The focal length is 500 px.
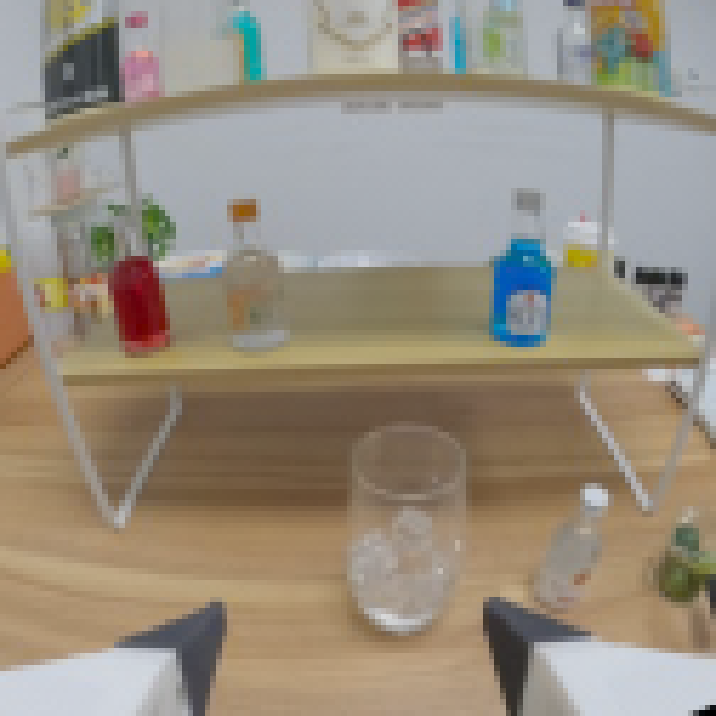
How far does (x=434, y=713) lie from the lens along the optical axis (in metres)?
0.240

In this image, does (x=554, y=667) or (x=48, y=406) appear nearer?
(x=554, y=667)

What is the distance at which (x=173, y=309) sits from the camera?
41.0cm

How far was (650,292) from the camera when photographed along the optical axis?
737 mm

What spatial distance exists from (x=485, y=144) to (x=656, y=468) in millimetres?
1817

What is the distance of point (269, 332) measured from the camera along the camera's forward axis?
315mm

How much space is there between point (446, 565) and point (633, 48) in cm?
33.1

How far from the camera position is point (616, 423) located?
0.496 metres

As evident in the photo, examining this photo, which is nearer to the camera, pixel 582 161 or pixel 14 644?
pixel 14 644

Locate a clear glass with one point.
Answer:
(406, 525)

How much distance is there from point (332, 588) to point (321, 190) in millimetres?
1906

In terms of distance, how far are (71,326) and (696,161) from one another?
2603 millimetres

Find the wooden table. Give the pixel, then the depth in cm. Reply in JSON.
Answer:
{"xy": [133, 542], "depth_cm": 37.0}

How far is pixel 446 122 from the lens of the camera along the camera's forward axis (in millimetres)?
1876

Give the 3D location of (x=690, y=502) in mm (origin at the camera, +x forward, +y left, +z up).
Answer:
(373, -313, -132)

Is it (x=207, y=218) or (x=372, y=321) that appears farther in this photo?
(x=207, y=218)

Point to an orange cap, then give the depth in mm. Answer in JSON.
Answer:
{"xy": [247, 213], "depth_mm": 291}

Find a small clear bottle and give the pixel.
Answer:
(571,548)

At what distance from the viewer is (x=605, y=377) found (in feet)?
1.916

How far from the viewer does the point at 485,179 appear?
78.19 inches

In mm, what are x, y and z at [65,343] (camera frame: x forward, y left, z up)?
(748, 500, 28)

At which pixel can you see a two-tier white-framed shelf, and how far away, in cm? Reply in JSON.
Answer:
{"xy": [366, 315], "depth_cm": 37.2}
